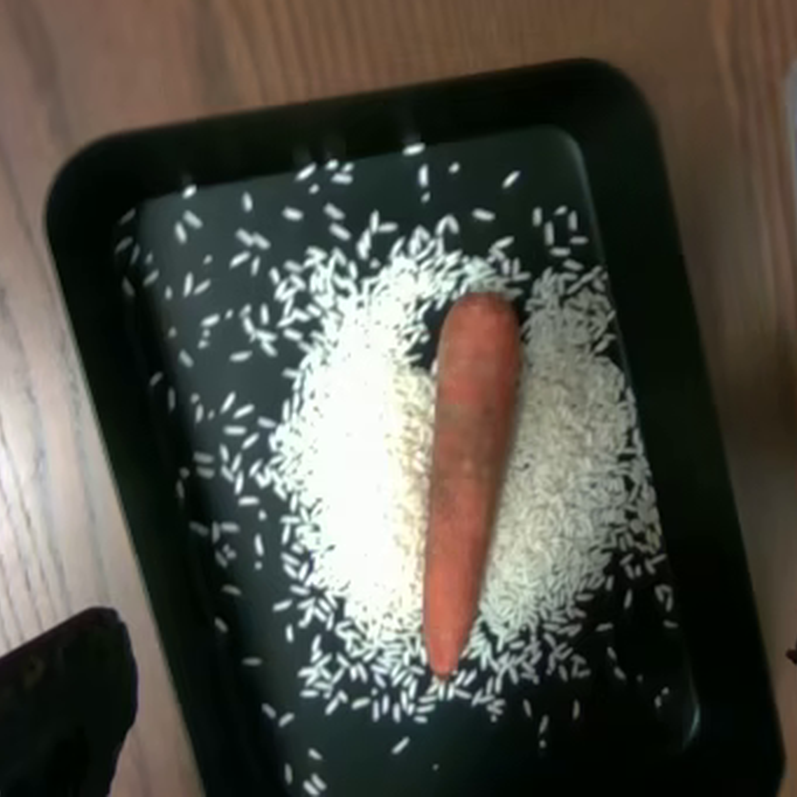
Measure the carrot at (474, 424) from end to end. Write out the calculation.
Physical size ≈ 12.3 cm
Endpoints: (458, 656), (483, 295)
Apparent size = √((483 - 458)² + (656 - 295)²) = 362 px
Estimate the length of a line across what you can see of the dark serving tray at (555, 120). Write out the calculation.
Physical size ≈ 18.8 cm
Endpoints: (129, 530), (710, 409)
Apparent size = √((710 - 129)² + (530 - 409)²) = 593 px
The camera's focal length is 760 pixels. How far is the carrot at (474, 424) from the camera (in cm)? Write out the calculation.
Distance from the camera = focal length · physical size / apparent size = 760 · 12.3 / 362 = 25.8 cm
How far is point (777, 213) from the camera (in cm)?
30.6
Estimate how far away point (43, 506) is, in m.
0.24
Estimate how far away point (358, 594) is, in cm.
26.7
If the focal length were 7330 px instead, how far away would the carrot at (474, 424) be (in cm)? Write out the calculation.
Distance from the camera = focal length · physical size / apparent size = 7330 · 12.3 / 362 = 249.1 cm
